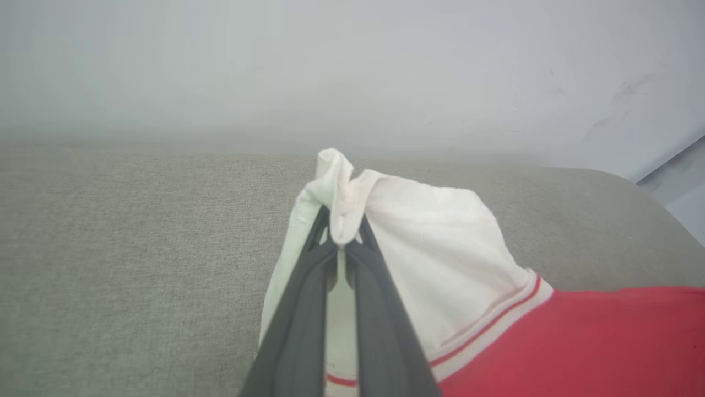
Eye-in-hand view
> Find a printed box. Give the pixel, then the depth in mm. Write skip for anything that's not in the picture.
skip
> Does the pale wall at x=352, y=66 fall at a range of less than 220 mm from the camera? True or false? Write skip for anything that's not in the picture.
False
